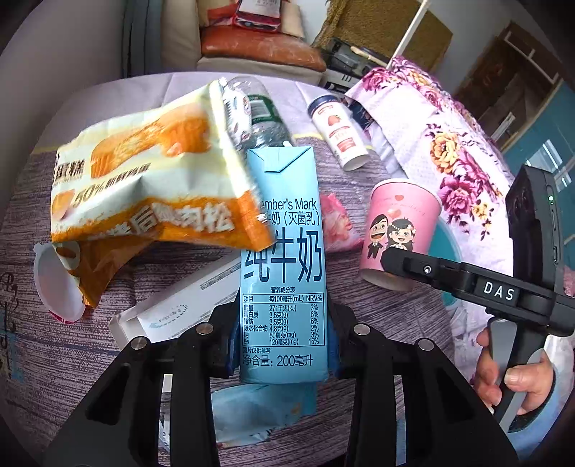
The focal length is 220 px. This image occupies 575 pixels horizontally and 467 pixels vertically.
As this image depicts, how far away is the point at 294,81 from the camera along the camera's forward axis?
39.2 centimetres

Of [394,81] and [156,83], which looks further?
[394,81]

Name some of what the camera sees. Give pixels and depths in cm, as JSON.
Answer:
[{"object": "blue milk carton", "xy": [284, 258], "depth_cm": 9.2}]

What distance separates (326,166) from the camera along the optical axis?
0.275 metres

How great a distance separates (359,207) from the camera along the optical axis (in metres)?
0.261

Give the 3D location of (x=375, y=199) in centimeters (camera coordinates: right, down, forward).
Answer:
(8.5, -3.1, 18.5)

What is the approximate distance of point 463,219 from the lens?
407 millimetres

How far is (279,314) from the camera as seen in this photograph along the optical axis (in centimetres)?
8.5

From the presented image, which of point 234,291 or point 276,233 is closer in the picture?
point 276,233

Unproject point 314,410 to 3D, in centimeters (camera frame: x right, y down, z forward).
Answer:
(2.7, 14.4, 13.6)

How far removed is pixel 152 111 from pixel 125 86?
0.320 metres

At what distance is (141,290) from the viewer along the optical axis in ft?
0.480

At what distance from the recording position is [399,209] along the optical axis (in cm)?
16.2

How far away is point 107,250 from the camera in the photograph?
79mm

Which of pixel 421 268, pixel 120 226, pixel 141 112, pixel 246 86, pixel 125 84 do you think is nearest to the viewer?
pixel 120 226

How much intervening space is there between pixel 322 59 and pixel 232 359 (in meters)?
1.279

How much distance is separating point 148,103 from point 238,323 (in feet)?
1.093

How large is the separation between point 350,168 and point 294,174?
20.9 cm
